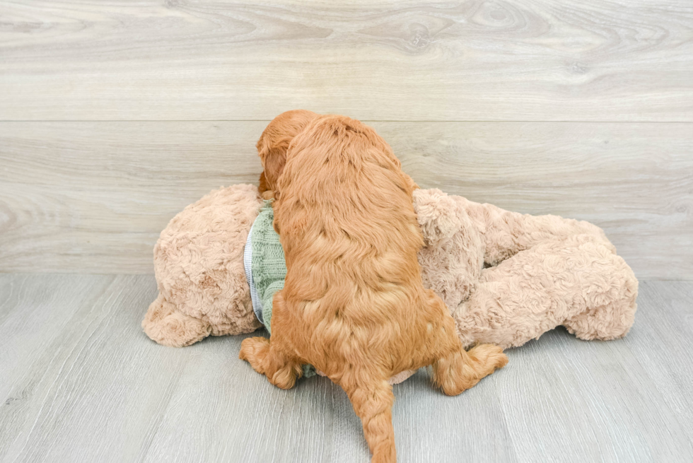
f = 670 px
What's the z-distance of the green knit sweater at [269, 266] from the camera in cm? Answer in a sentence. The estimated depth of the green knit sweater at [269, 266] from the camera is 57.5 cm.
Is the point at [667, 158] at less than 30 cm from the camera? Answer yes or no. No
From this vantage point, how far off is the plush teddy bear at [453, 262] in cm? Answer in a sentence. The plush teddy bear at [453, 262] lies at roughly 56.7 cm from the camera.
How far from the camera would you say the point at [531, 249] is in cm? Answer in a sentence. Relative to the camera, the point at [531, 249] sits at a depth of 62.4 cm.
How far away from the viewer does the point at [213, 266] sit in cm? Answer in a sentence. The distance from the camera to the point at [213, 266] is 59.1 cm.
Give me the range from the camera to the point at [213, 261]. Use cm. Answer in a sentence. Relative to the camera, the point at [213, 261] sits at a depth of 59.1 cm.
